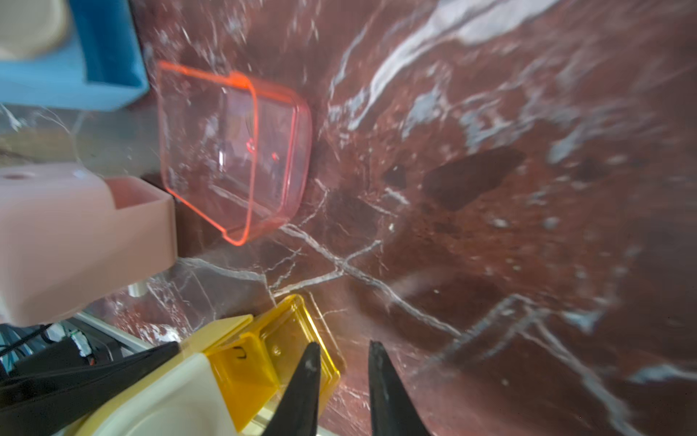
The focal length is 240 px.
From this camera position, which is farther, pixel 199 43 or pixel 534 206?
pixel 199 43

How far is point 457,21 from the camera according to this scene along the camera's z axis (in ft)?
0.235

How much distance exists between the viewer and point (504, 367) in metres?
0.088

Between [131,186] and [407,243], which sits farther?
[131,186]

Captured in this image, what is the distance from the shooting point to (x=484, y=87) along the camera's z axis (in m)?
0.072

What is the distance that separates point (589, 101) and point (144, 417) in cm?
17.6

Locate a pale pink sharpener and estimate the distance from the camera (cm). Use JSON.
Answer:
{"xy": [75, 242], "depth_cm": 12.3}

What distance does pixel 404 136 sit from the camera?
0.086m

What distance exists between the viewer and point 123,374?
0.118 meters

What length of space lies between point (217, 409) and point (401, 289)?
0.100 m

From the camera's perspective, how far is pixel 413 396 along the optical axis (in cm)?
11.0

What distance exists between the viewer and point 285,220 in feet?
0.403

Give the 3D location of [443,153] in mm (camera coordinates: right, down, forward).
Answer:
(34, -19, 81)

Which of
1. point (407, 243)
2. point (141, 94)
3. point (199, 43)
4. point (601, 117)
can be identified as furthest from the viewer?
point (141, 94)

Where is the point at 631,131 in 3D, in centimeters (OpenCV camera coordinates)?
(7.1, -1.9, 6.0)

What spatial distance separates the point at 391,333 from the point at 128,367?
129 millimetres

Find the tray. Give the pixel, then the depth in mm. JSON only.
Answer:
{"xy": [271, 351], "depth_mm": 130}

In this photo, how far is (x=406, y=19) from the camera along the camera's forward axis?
0.078m

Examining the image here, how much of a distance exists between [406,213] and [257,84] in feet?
0.277
